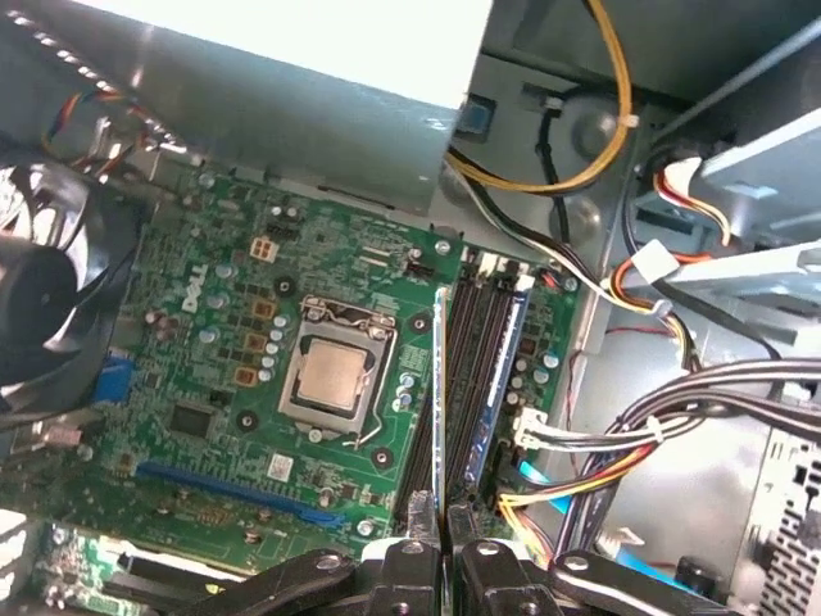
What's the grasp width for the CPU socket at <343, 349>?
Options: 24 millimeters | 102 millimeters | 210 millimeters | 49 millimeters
49 millimeters

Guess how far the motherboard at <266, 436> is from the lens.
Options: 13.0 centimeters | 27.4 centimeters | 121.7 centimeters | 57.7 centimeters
27.4 centimeters

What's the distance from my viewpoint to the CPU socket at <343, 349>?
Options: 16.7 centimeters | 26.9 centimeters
26.9 centimeters

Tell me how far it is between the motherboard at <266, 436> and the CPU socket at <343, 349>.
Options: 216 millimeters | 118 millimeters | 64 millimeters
64 millimeters

